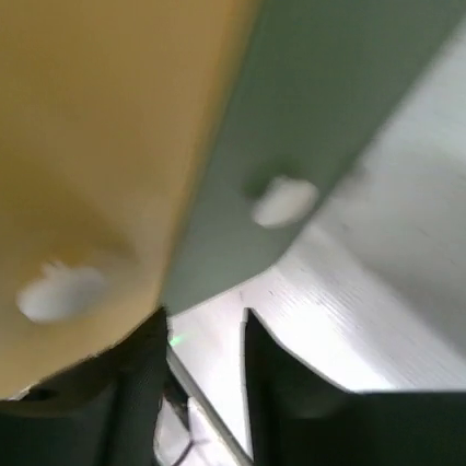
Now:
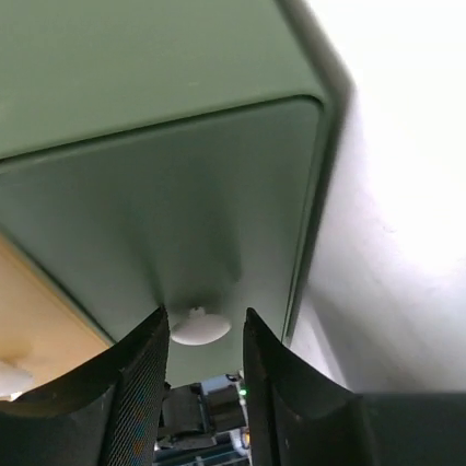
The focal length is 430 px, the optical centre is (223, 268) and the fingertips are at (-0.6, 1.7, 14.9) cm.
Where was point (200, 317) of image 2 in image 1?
[281, 186]
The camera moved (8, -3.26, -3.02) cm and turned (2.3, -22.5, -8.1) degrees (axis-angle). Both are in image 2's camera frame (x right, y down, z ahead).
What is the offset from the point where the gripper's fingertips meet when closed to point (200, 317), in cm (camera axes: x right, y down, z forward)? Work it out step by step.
In image 1: (281, 186)
Lens distortion: small
Without the rotation = (281, 186) rotated by (-2.3, 22.5, 8.1) degrees = (484, 216)
Disparity in x = 484 - 200 = 284 px
Pixels from centre = 484 - 223 = 261 px
Depth = (focal length * move right - pixels from centre * move ahead) / disparity = (430 * 8 - 261 * (-3.02)) / 284 = (3440 - (-788.22)) / 284 = 4228.22 / 284 = 14.9 cm
Right of the camera = (x - centre x) * depth / focal length = (200 - 223) * 14.9 / 430 = -0.8 cm
Down from the camera = (y - centre y) * depth / focal length = (317 - 268) * 14.9 / 430 = 1.7 cm
Offset = (right, down, depth) - fingertips = (-0.8, 1.7, 14.9) - (-0.6, 1.7, 14.9) = (-0.2, 0.0, 0.0) cm
Between the fingers? yes
